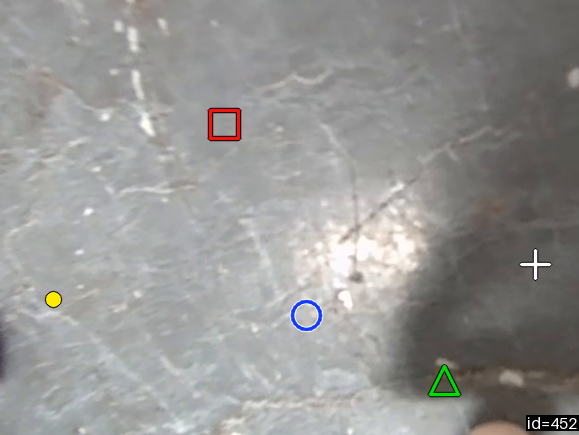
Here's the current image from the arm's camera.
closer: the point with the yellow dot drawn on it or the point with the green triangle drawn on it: the point with the green triangle drawn on it
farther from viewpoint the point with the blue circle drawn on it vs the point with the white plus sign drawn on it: the point with the blue circle drawn on it
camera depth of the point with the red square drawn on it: 10.4cm
